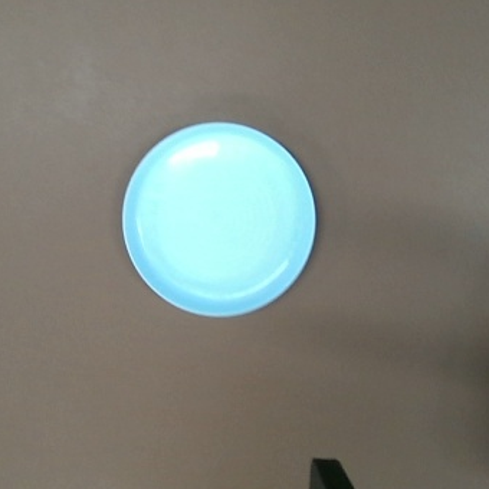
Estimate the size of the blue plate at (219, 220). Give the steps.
Actual span ≈ 18.7 cm
Edge pixels: (220, 122), (220, 317)
Span in pixels = 317 - 122 = 195 px
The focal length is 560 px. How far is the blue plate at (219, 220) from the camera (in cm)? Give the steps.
Distance = focal length × actual span / span in pixels = 560 × 18.7 / 195 = 53.7 cm
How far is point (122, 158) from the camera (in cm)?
55.7
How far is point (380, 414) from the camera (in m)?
0.57
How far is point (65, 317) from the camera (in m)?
0.60
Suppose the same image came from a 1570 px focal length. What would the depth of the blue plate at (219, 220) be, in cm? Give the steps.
Distance = focal length × actual span / span in pixels = 1570 × 18.7 / 195 = 150.6 cm
